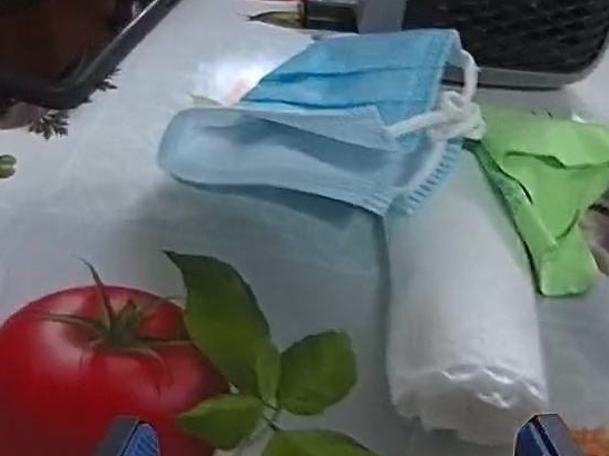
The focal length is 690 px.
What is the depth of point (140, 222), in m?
0.205
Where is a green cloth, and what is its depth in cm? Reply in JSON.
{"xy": [548, 169], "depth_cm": 22.1}
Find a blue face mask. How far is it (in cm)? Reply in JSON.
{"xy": [356, 124], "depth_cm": 17.9}
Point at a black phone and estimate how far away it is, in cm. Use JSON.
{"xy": [47, 38], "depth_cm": 24.8}
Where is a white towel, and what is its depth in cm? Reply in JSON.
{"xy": [461, 349], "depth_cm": 16.5}
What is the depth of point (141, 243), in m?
0.200
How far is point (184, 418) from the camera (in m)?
0.166
